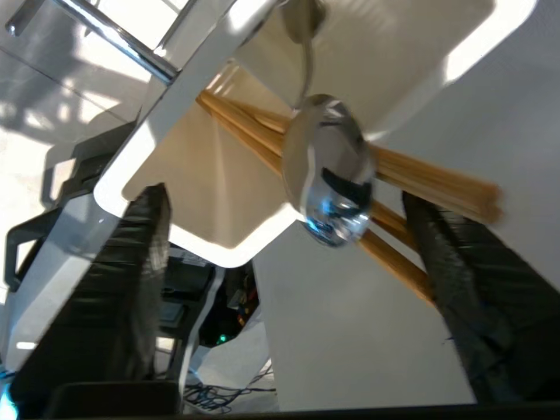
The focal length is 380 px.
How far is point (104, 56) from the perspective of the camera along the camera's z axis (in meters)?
0.660

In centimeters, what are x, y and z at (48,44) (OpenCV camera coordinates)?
(-39.7, -28.4, 62.0)

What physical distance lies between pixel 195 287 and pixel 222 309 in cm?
8.5

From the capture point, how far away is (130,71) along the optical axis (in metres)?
0.692

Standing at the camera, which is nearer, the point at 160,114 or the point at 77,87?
the point at 160,114

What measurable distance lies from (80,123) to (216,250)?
2.285 feet

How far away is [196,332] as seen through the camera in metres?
0.756

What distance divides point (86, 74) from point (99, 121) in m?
0.096

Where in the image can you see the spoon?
[331,169]

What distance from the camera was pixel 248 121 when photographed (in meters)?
0.201

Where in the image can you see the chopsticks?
(409, 175)

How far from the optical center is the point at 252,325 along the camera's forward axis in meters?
0.778

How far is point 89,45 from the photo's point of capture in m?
0.639

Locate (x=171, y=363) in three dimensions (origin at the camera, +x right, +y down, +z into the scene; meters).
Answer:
(-0.223, 0.313, 0.753)

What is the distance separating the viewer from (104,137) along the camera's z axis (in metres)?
0.742

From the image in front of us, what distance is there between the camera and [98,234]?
578 mm

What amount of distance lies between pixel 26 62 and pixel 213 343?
25.45 inches

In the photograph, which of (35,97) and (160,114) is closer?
(160,114)
